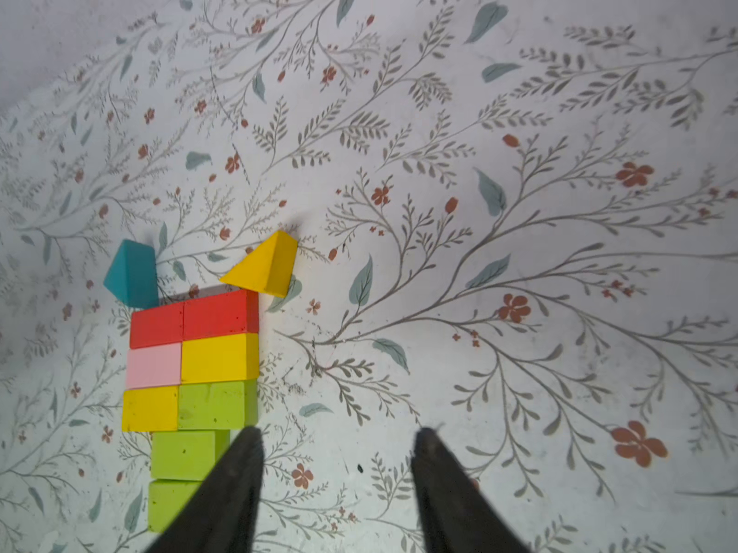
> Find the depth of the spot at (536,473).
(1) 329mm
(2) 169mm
(2) 169mm
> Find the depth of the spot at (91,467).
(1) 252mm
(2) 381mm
(1) 252mm
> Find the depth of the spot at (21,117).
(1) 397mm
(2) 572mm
(1) 397mm
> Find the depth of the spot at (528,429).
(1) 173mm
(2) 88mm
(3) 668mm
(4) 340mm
(1) 173mm
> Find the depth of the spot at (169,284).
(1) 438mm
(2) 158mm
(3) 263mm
(3) 263mm
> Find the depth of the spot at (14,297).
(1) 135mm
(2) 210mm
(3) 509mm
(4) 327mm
(4) 327mm
